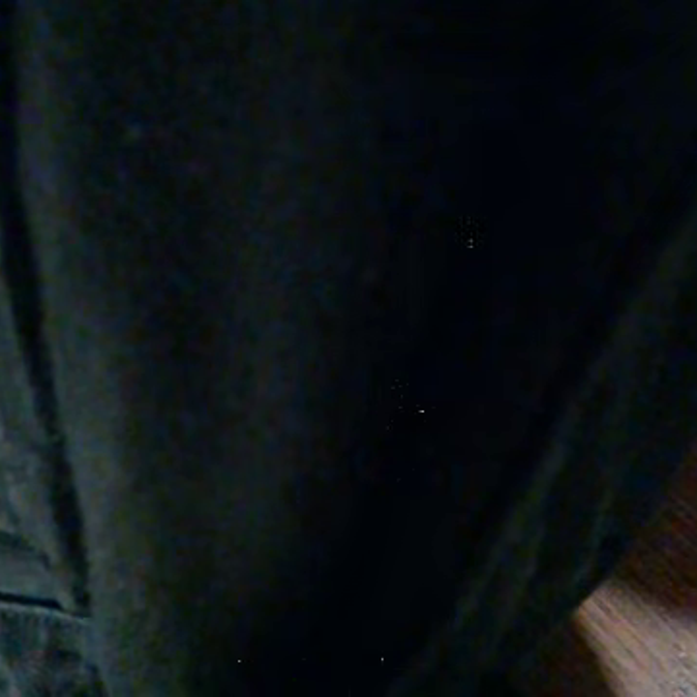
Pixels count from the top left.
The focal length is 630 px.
The separation between the fingertips and the fabric at pixel [246, 306] measures 4.3 centimetres.
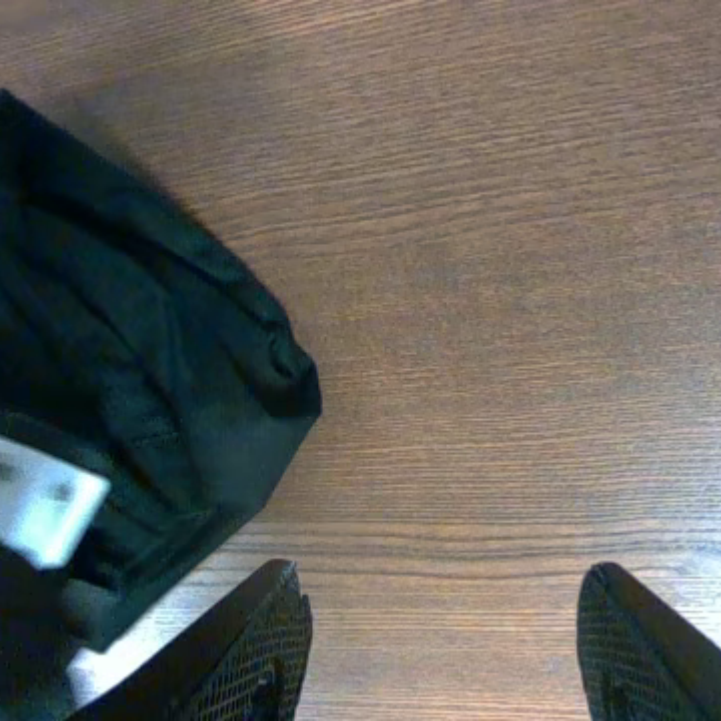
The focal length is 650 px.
The separation between the fingertips and the black fabric at pixel [27, 293] measures 27.6 centimetres.
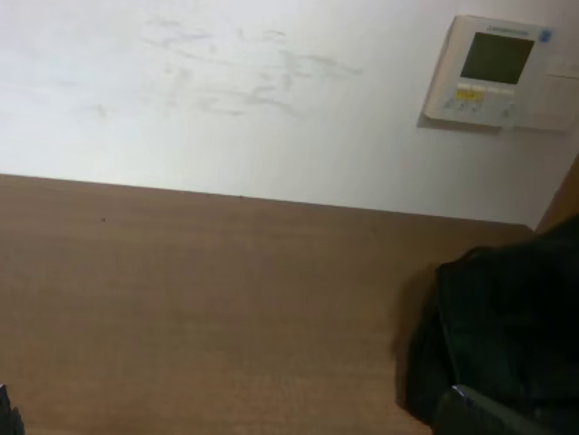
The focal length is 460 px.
The separation between the fingertips and the black fabric at pixel [547, 330] measures 31.2 centimetres.
